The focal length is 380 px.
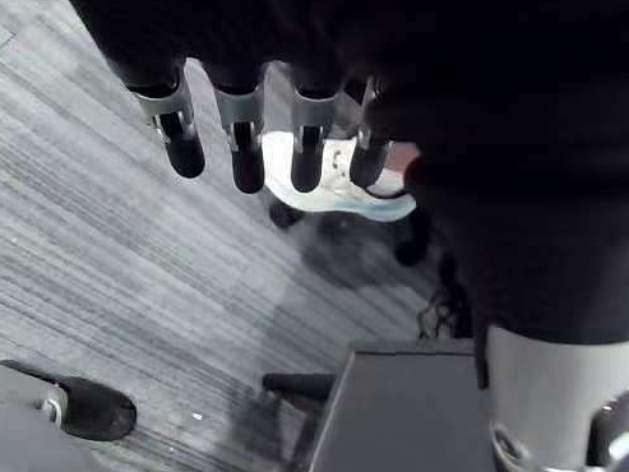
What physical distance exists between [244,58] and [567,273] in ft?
0.238

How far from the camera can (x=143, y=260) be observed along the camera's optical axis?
59.4 centimetres

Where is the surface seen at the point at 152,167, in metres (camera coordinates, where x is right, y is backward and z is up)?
(-0.262, -0.626, 0.110)

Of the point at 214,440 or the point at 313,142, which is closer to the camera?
the point at 313,142

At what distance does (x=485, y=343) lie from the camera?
0.060 metres

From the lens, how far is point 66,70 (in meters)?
0.581

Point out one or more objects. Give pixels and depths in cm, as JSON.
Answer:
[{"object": "grey plank floor", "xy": [33, 202], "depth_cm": 52.8}]

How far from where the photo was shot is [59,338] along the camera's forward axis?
1.696ft

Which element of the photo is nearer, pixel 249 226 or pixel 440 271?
pixel 249 226

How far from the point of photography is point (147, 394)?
56.4cm

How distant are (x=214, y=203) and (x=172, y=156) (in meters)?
0.534

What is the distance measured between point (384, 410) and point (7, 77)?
649 mm

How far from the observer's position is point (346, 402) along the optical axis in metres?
0.414

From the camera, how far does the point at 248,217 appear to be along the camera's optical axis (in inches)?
27.83

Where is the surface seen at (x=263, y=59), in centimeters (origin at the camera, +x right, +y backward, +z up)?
(-1.1, -8.4, 3.8)

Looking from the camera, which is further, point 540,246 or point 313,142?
point 313,142

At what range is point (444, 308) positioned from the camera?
72.9cm

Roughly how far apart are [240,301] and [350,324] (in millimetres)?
247
